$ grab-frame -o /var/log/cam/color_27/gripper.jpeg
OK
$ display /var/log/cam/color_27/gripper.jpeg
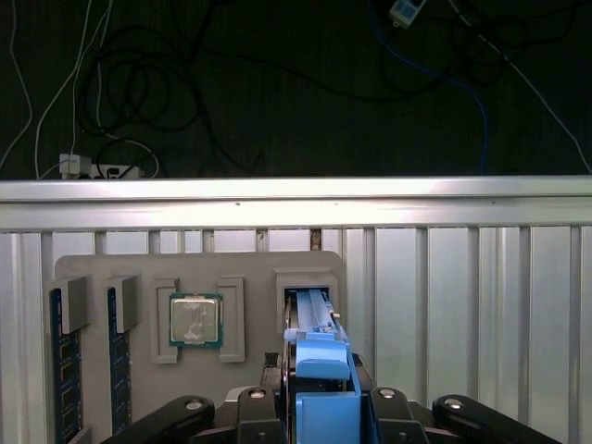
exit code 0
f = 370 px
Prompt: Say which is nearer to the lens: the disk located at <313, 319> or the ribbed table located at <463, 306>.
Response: The disk.

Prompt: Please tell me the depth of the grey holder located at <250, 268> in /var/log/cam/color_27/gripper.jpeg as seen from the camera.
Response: 264 millimeters.

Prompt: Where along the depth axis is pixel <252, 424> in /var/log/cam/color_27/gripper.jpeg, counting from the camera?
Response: 90 millimeters.

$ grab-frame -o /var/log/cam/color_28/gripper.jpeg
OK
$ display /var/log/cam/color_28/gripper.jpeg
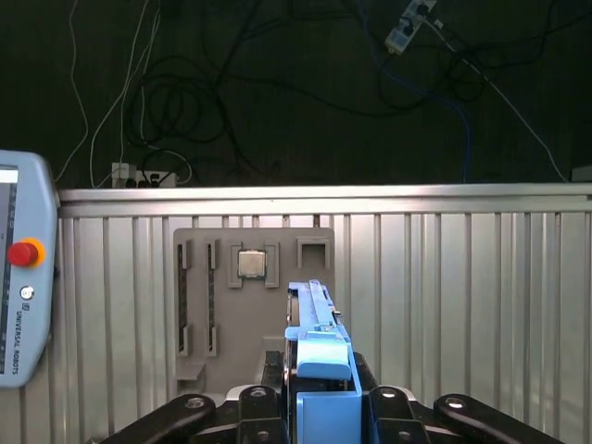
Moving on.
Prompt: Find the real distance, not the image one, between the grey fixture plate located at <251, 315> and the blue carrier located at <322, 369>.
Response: 368 millimeters.

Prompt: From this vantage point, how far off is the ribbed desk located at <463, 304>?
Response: 485 millimeters.

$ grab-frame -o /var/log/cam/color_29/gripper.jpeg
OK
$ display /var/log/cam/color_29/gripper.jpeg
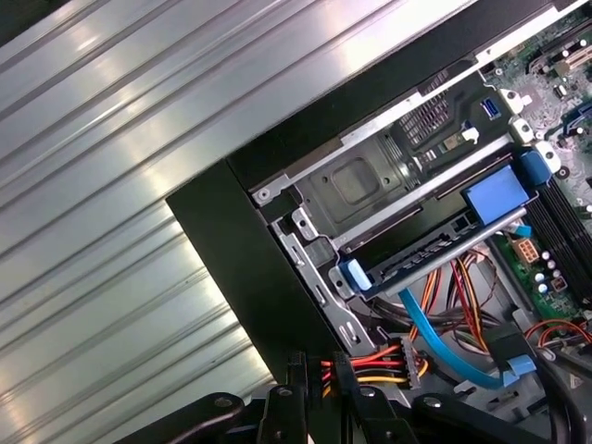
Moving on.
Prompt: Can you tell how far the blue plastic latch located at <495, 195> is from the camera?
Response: 187 millimeters.

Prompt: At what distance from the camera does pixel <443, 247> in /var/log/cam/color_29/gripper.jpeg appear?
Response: 202 millimeters.

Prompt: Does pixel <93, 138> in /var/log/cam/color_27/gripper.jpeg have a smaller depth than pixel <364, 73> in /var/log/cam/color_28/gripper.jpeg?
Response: Yep.

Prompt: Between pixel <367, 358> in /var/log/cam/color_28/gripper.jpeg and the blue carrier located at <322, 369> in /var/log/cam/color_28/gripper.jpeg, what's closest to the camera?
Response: The blue carrier located at <322, 369> in /var/log/cam/color_28/gripper.jpeg.

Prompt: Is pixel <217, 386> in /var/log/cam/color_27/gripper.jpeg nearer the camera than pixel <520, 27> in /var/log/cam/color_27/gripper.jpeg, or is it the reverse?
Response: Pixel <217, 386> in /var/log/cam/color_27/gripper.jpeg.

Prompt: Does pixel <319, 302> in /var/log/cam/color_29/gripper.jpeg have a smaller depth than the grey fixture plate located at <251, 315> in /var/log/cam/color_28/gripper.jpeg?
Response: Yep.

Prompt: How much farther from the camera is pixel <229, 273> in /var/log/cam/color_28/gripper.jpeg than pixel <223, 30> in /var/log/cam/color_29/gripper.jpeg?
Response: 109 millimeters.

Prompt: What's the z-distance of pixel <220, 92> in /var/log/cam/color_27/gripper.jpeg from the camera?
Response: 1101 millimeters.

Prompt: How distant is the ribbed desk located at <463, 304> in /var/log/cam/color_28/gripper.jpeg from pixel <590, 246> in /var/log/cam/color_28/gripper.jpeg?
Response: 189 millimeters.

